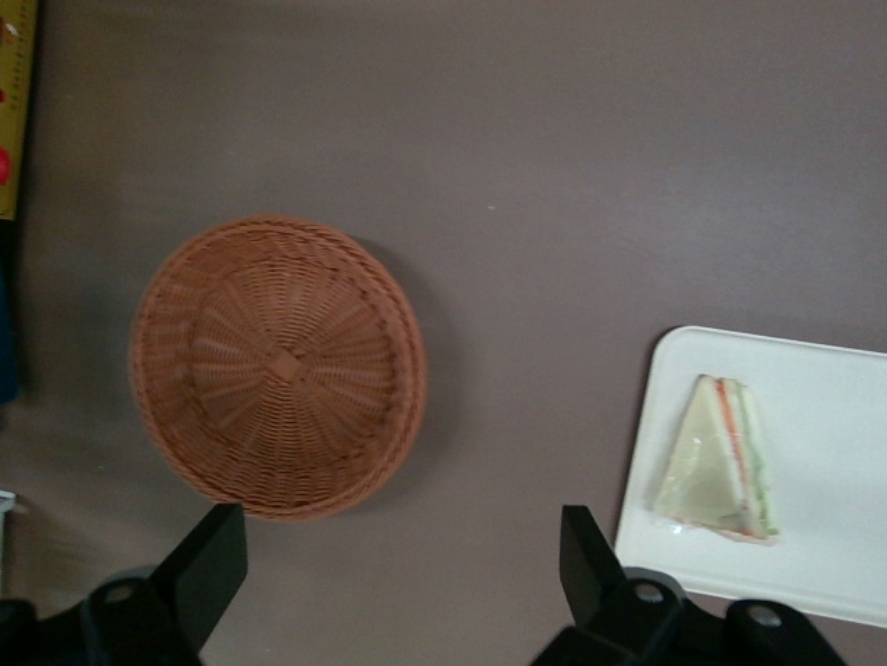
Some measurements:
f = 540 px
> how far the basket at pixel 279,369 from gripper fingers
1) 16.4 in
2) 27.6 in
1) 16.4 in
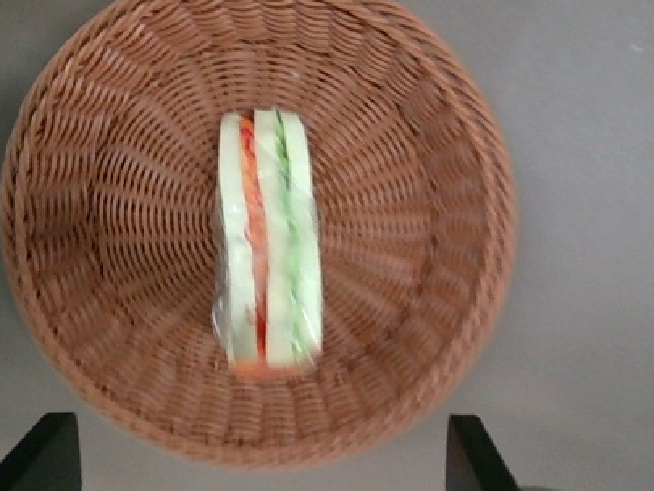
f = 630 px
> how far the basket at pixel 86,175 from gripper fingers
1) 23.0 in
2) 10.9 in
2) 10.9 in
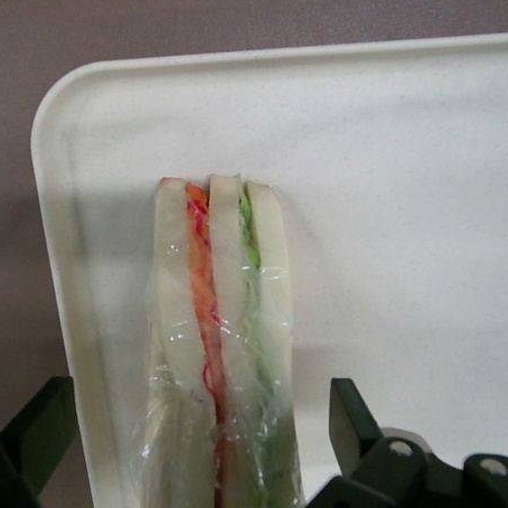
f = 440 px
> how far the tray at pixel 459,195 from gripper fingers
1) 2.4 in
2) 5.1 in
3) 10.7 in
2) 5.1 in
